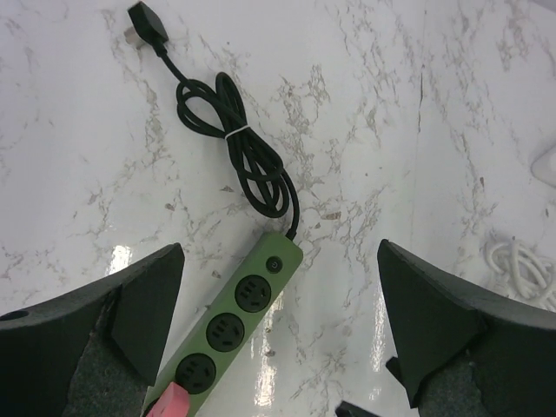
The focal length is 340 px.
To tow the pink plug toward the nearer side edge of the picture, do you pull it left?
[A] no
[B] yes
B

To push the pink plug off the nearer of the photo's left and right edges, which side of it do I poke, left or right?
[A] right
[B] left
A

